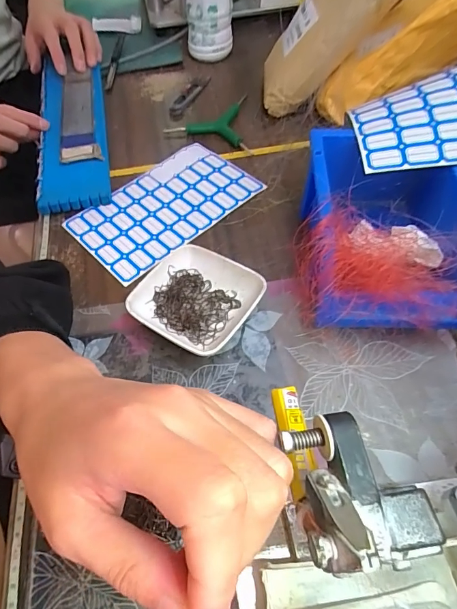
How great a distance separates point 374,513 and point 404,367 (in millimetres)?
203

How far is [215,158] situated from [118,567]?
450 mm

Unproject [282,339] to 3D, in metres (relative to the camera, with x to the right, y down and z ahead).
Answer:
(0.044, 0.032, 0.345)

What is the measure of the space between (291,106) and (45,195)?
0.319m

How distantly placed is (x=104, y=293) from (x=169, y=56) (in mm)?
464

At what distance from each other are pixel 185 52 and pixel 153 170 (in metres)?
0.297

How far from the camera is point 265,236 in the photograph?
16.70 inches

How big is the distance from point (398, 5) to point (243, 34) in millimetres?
247

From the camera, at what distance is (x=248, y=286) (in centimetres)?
36.4

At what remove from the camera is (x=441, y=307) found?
318mm

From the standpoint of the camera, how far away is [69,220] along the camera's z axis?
1.411 feet

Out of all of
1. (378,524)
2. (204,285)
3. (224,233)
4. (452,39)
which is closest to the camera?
(378,524)

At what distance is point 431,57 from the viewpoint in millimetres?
481

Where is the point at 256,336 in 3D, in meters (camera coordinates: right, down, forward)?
(0.022, 0.029, 0.345)

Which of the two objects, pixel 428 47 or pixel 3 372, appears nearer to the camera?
pixel 3 372

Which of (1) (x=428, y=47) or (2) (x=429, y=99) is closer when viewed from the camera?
(2) (x=429, y=99)

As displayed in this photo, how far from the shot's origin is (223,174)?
0.473 m

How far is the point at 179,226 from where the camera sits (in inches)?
16.82

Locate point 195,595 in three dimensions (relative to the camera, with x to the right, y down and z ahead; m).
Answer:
(-0.009, 0.079, 0.102)

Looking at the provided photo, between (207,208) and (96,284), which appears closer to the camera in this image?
(96,284)

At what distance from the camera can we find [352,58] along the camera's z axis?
495mm

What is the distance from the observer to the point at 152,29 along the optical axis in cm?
66.7

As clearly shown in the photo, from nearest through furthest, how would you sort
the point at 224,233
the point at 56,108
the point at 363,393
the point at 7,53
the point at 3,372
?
the point at 3,372, the point at 363,393, the point at 224,233, the point at 56,108, the point at 7,53
